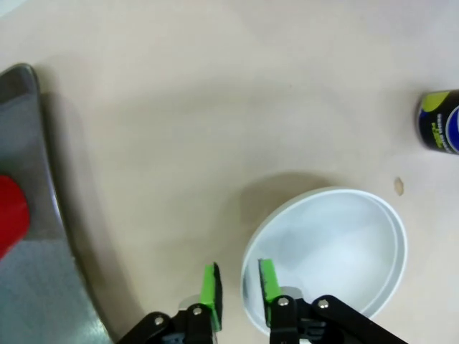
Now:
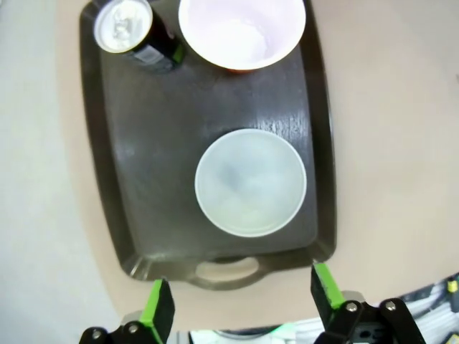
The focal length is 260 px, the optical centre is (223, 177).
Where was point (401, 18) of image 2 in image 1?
[288, 67]
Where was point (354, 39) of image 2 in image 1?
[151, 157]
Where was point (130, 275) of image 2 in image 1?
out of view
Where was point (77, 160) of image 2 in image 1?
out of view
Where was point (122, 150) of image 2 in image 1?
out of view
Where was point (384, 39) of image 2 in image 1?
[233, 133]
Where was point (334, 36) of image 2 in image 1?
[107, 164]
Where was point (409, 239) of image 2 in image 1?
out of view
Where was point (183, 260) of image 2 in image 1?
out of view
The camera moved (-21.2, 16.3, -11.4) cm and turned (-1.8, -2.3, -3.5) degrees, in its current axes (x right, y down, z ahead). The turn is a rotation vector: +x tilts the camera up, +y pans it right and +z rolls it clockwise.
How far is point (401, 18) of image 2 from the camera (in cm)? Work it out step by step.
Match in image 1: (288, 67)
Lens distortion: too large to triangulate
Depth by eye ≈ 27.2 cm
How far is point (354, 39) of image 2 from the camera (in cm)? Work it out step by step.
Match in image 1: (151, 157)
Lens distortion: too large to triangulate
Depth by eye ≈ 28.0 cm
